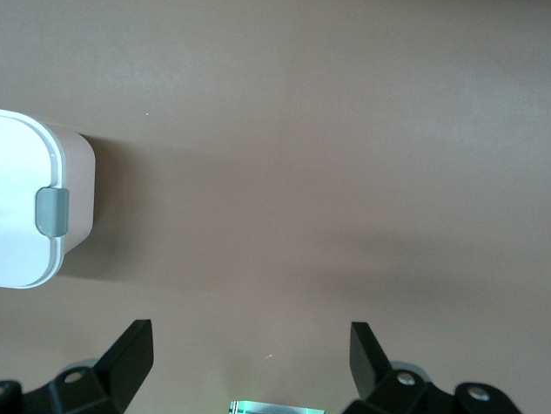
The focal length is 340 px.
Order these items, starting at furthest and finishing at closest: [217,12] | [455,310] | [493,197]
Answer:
[455,310], [493,197], [217,12]

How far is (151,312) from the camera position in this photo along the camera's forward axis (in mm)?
635

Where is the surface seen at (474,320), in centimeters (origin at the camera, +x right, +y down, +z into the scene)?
(38.4, 21.8, 64.0)

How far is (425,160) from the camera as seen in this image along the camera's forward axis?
22.80 inches

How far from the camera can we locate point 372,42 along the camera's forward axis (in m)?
0.541

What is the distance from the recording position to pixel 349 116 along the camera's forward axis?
564 millimetres

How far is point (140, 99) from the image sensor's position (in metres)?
0.557

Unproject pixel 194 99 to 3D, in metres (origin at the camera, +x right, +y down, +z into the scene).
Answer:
(-0.134, -0.177, 0.558)

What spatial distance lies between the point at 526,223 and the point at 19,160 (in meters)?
0.803

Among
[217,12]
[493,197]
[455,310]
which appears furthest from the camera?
[455,310]

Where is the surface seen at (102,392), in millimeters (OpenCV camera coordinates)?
(-55, 59, 107)

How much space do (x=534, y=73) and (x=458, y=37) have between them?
144 mm

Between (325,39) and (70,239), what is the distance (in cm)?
50.0

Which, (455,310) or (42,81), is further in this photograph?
(455,310)

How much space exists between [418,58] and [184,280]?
0.557 meters

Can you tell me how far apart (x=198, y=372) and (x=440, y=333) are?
48.1 centimetres

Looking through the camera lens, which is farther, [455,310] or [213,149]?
[455,310]

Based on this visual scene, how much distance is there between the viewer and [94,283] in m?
0.623

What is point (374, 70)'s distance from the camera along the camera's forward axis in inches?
21.62

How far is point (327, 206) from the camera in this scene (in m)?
0.595

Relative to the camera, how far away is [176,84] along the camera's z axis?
0.553 m

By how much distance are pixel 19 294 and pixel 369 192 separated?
2.202 ft

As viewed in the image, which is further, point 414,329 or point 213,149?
point 414,329
